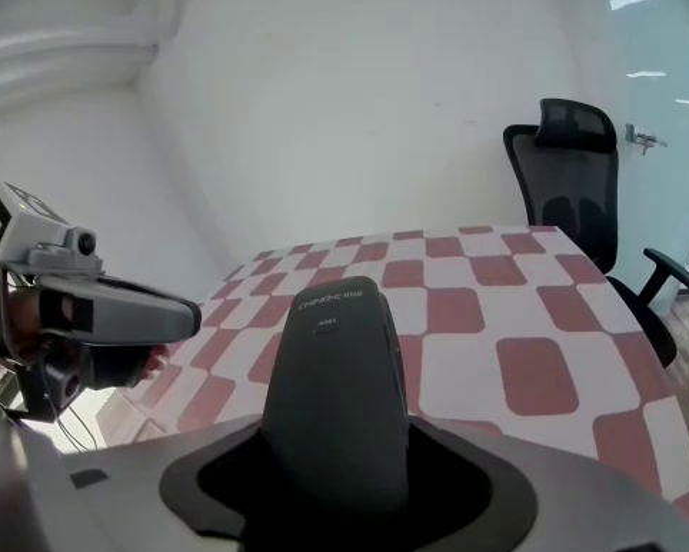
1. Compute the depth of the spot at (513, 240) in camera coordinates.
34.0 centimetres
